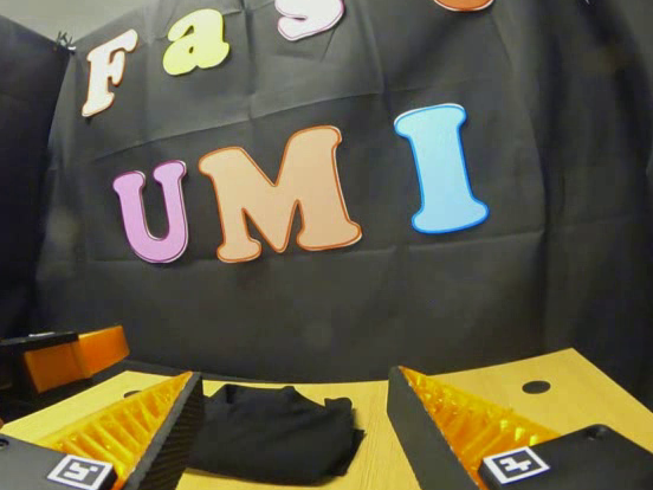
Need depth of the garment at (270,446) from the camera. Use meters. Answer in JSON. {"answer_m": 0.48}
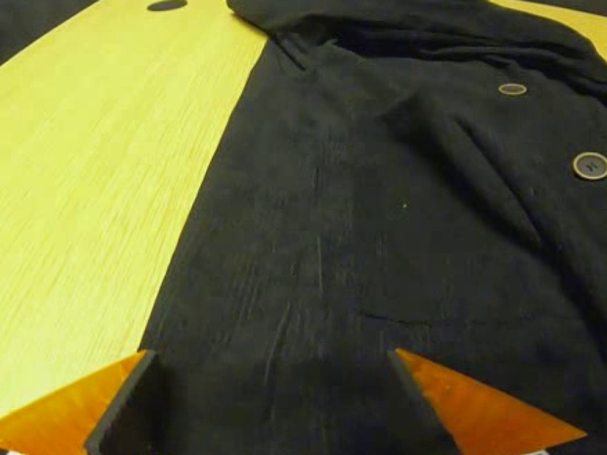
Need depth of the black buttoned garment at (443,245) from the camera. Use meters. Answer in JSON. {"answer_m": 0.18}
